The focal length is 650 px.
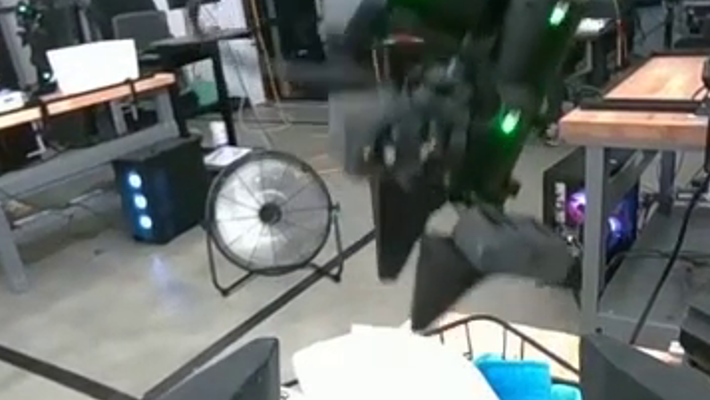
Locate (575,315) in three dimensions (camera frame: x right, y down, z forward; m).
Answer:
(0.757, 0.396, 2.154)

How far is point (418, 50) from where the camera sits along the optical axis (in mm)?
327

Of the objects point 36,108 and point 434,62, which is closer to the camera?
point 434,62

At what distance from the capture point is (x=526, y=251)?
31.0 cm

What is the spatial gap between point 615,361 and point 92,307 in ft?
10.17

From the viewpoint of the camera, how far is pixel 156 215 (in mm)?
3529

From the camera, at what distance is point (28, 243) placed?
3809mm

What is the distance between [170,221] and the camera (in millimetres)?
3547

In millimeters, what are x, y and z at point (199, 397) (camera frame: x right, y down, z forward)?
(-19, 25, 79)

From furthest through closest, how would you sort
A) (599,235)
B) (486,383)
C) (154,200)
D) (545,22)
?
1. (154,200)
2. (599,235)
3. (486,383)
4. (545,22)

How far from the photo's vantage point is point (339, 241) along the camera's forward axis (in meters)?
3.06

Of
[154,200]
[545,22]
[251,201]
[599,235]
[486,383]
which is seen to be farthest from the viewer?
[154,200]

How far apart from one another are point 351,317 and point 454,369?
204.3cm

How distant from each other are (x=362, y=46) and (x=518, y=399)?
0.31 m

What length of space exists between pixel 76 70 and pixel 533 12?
11.497 feet

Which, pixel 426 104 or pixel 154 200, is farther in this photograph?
pixel 154 200

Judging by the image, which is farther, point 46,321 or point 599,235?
point 46,321

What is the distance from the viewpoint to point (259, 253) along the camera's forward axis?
282.5cm

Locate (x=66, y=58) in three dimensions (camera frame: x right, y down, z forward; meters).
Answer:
(-1.470, -0.713, 3.403)

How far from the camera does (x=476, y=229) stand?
12.39 inches

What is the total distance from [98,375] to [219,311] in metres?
0.54

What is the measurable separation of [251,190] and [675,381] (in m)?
2.77

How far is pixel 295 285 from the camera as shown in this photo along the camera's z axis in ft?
9.22
